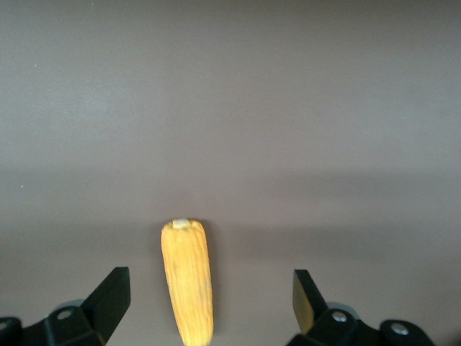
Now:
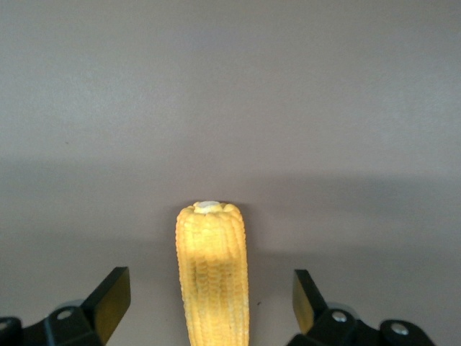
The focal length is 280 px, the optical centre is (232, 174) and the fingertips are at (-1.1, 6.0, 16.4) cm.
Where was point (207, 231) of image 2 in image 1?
[181, 241]
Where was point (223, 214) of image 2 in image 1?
[191, 229]
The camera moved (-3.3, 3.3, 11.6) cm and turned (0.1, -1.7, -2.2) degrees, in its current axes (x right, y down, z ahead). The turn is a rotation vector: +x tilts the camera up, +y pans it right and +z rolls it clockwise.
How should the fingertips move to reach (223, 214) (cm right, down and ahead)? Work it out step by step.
Same point in image 1: (191, 229)
Lens distortion: small
With the camera's turn undone = (191, 229) rotated by (-0.1, 1.7, 2.2) degrees = (197, 228)
Disparity in x = 197 − 223 = -26 px
Pixels from centre = 197 − 232 = -35 px
Depth = (focal length × move right − pixels from centre × move ahead) / disparity = (280 × (-3.3) − (-35) × 11.6) / (-26) = (-924 − (-406)) / (-26) = -518 / (-26) = 19.9 cm
Right of the camera = (x − centre x) × depth / focal length = (223 − 232) × 19.9 / 280 = -0.6 cm
Down from the camera = (y − centre y) × depth / focal length = (214 − 174) × 19.9 / 280 = 2.8 cm
From the fingertips = (right, down, depth) − fingertips = (-0.6, 2.8, 19.9) − (-1.1, 6.0, 16.4) = (0.5, -3.2, 3.5) cm
Between the fingers? no
